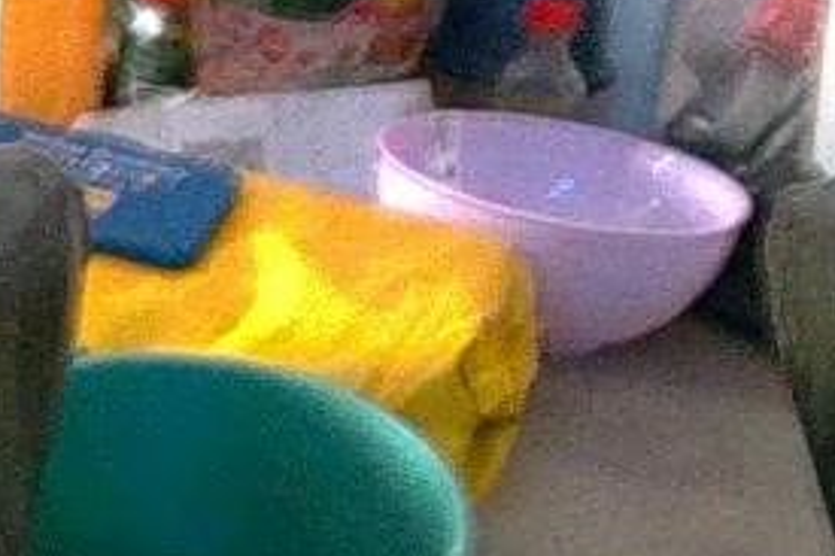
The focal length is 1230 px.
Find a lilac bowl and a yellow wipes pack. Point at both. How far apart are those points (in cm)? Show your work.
Lilac bowl: pixel (654, 232), depth ≈ 40.0 cm
Yellow wipes pack: pixel (387, 302), depth ≈ 31.7 cm
Offset across the image ≈ 9.0 cm
Depth offset = 40.0 - 31.7 = 8.3 cm
Straight-line distance = sqrt(offset across the image^2 + depth offset^2) = sqrt(9.0^2 + 8.3^2) = 12.2 cm
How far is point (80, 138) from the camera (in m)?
0.390
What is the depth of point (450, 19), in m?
0.546
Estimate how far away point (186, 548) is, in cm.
22.6
